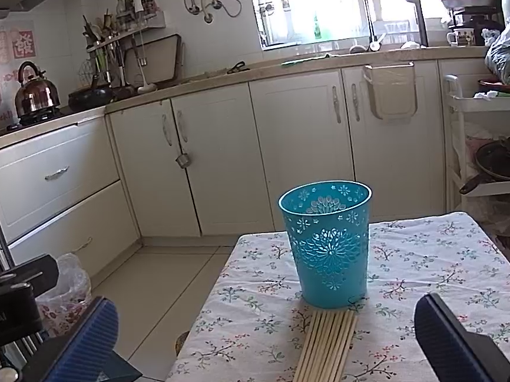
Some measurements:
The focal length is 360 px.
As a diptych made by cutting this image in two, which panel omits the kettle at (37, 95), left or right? Right.
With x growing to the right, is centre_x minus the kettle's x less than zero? No.
